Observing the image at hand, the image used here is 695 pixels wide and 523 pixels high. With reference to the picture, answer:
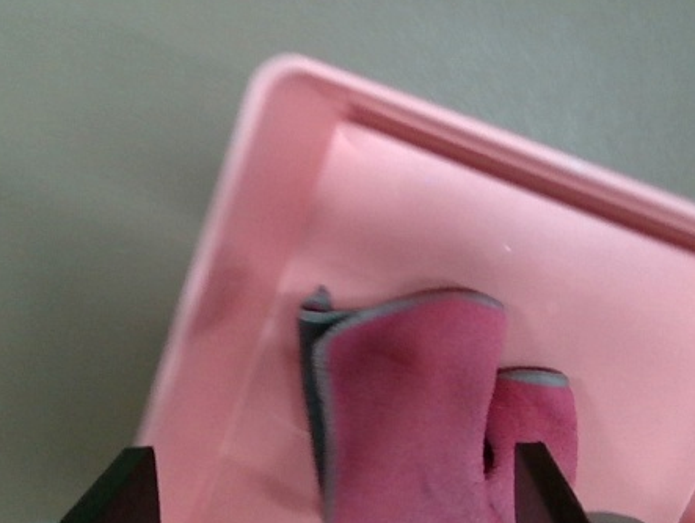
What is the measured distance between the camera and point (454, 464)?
0.905 ft

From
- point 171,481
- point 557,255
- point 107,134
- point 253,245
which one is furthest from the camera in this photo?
point 107,134

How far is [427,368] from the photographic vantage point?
0.899 ft

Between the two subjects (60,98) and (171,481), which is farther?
(60,98)

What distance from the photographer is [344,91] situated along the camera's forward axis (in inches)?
8.17

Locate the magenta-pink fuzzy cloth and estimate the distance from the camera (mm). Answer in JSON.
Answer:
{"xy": [413, 456], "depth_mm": 278}

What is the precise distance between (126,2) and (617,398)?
0.302 metres

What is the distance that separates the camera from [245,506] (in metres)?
0.320

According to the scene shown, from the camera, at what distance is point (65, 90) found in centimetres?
30.1

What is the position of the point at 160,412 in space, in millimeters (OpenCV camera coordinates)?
(-63, 51, 213)

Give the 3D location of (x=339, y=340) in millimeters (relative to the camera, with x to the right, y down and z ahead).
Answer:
(-3, 36, 282)

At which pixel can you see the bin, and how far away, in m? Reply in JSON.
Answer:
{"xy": [564, 247], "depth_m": 0.277}

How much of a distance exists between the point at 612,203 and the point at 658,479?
13.8cm

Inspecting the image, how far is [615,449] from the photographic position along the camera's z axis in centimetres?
29.1

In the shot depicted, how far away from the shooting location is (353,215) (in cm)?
28.7

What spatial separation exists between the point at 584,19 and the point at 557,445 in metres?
0.197

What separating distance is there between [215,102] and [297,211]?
6.8 centimetres

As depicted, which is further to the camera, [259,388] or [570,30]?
[259,388]

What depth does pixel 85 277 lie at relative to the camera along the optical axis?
31.6cm
